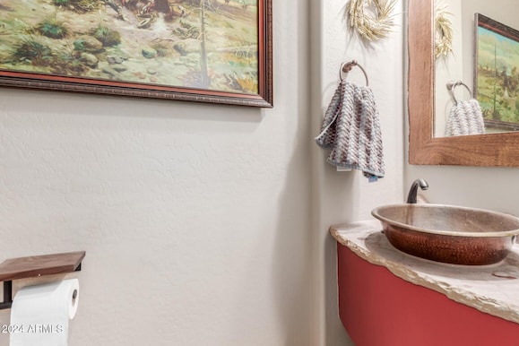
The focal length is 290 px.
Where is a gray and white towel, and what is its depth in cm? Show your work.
Pixel: (353, 131)
Edges: (342, 81), (365, 176)
Span in pixels = sqrt((365 - 342)**2 + (176 - 81)**2) = 98 px
True span ~ 33.4 cm
Depth = focal length * true span / span in pixels = 290 * 33.4 / 98 = 98.8 cm
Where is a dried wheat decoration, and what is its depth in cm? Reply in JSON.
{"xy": [370, 9], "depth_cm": 113.3}
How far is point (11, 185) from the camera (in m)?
0.748
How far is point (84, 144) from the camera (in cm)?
80.8
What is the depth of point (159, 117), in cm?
88.8
